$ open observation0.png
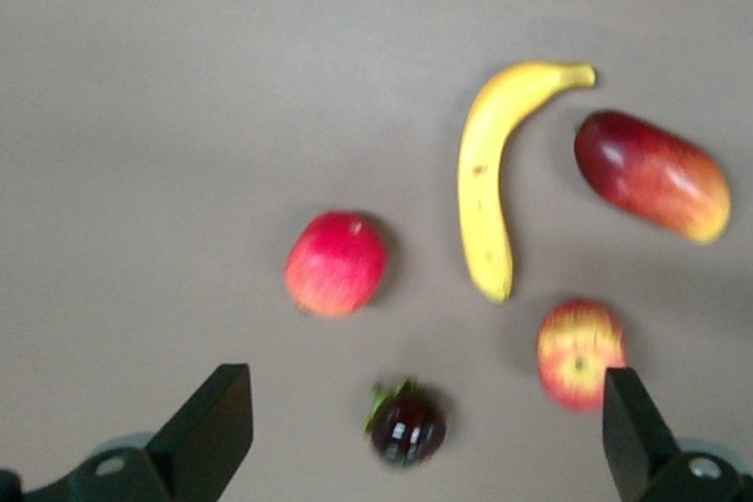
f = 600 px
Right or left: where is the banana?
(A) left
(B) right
(B) right

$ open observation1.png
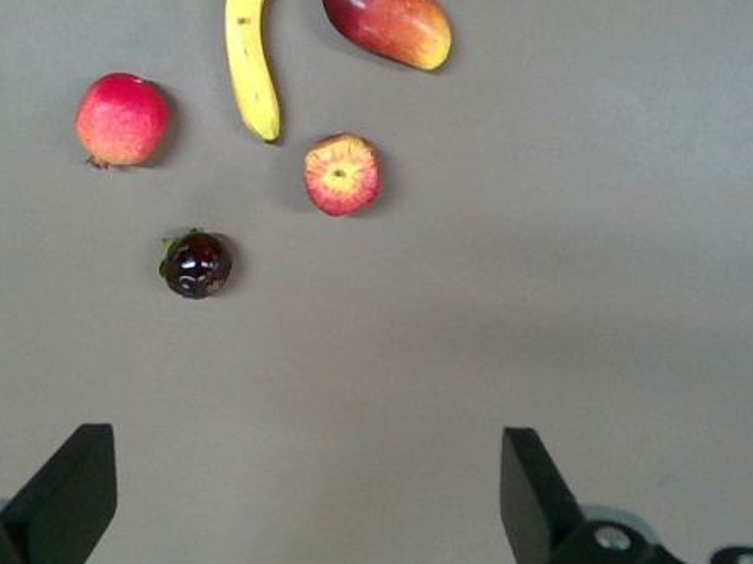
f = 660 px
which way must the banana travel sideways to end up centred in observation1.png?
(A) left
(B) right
(B) right

